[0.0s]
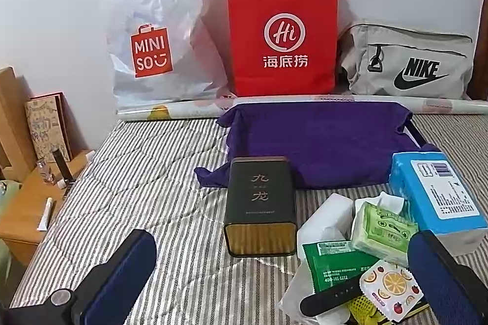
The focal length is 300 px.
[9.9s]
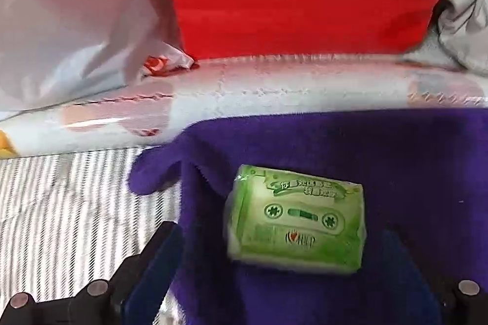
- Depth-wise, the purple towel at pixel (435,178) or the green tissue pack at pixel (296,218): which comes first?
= green tissue pack
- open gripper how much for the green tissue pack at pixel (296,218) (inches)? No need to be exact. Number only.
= 2
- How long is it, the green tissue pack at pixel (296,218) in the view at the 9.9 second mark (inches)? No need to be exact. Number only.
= 3
